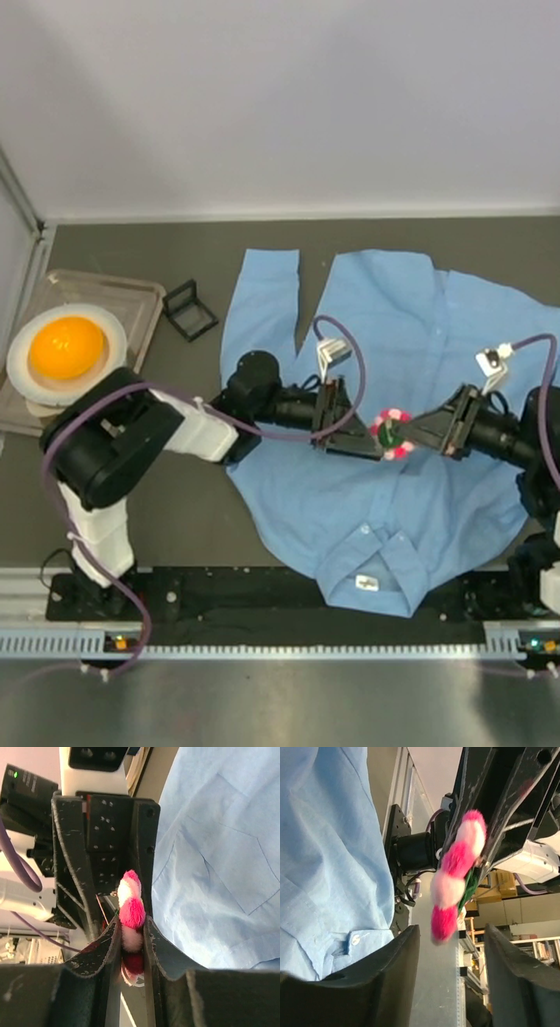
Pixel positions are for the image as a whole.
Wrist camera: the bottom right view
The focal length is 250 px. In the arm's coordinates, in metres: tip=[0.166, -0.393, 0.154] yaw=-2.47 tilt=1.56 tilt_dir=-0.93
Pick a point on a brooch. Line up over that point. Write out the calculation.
Brooch: at (454, 869)
Where the gripper would land: (298, 953)
Error right in the picture ≈ -0.055 m (measured parallel to the ground, though from here the point appears right of the landing spot)
Error up in the picture ≈ -0.006 m (measured parallel to the ground, though from here the point appears above the landing spot)
Picture right, in the arm's axes = (cos(yaw), sin(yaw)) = (cos(-2.47), sin(-2.47)) = (-0.783, -0.622)
Picture up, in the arm's axes = (-sin(yaw), cos(yaw)) = (0.622, -0.783)
Move = error right × picture right + error up × picture up = -0.055 × (-0.783, -0.622) + (-0.006) × (0.622, -0.783) = (0.039, 0.039) m
Target = tip + move = (0.166, -0.393) + (0.039, 0.039) = (0.205, -0.354) m
Length of the move = √(0.039² + 0.039²) = 0.055 m
Lined up before moving (within 0.02 m)? 0.055 ≥ 0.02, so no
